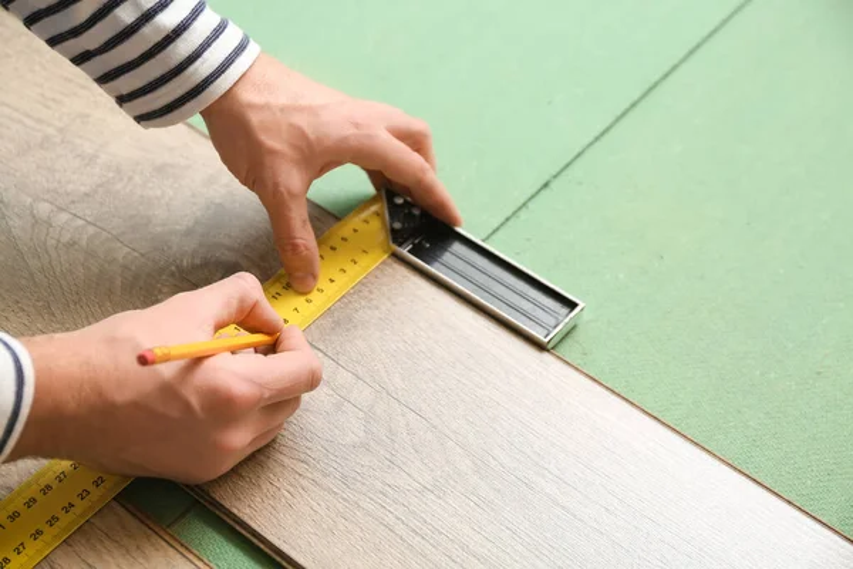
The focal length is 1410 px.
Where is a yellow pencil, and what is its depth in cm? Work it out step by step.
Location: (204, 349)
Opposite edges: (137, 359), (277, 337)
Size in pixels = sqrt((277 - 137)^2 + (359 - 337)^2) = 142 px
True size: about 7.2 cm
Distance from the camera = focal length * true size / size in pixels = 1410 * 7.2 / 142 = 71.5 cm
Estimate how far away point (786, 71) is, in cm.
100.3
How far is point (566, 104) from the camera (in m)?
0.976
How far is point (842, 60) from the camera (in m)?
1.009
